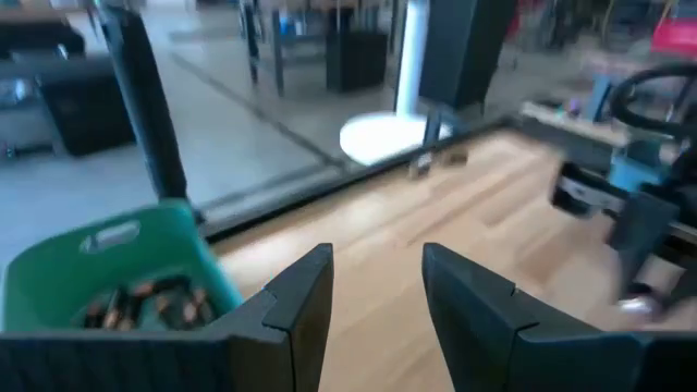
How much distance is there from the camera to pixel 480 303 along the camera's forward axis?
0.07 m

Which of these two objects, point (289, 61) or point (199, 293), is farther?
point (289, 61)

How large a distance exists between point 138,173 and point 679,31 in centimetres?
293.8

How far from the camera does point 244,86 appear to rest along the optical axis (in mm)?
3837

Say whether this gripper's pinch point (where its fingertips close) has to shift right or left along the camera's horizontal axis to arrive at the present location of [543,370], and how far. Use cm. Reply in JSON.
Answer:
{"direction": "right", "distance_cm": 1.9}

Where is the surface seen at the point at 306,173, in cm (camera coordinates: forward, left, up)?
(233.7, 29.3, 16.8)

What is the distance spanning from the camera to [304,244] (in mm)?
428

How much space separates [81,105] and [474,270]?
9.397ft

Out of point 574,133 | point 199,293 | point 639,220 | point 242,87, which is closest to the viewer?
point 639,220

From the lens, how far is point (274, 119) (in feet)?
10.20

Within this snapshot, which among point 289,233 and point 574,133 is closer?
point 289,233

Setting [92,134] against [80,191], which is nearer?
[80,191]

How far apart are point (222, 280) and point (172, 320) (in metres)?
0.06

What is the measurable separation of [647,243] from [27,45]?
343.0 centimetres

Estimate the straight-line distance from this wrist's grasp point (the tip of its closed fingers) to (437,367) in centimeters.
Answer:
23.9

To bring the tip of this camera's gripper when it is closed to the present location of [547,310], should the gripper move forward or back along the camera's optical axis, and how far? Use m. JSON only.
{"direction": "back", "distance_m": 0.045}

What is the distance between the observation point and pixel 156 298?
0.34 meters

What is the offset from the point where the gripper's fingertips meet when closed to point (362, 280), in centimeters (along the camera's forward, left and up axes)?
(27.2, -0.2, -6.9)

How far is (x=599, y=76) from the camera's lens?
147.9 centimetres

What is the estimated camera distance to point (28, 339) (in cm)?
3.5

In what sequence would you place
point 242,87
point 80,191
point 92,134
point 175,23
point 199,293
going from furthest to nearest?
point 175,23
point 242,87
point 92,134
point 80,191
point 199,293

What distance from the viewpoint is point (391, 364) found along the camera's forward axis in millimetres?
304

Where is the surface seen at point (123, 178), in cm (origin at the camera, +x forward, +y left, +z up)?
(216.8, 140.8, 13.0)

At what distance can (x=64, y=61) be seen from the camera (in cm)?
219.6

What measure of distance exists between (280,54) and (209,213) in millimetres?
2250

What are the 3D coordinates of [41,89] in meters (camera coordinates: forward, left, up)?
(2.096, 1.855, 0.656)

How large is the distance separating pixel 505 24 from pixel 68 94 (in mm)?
3410
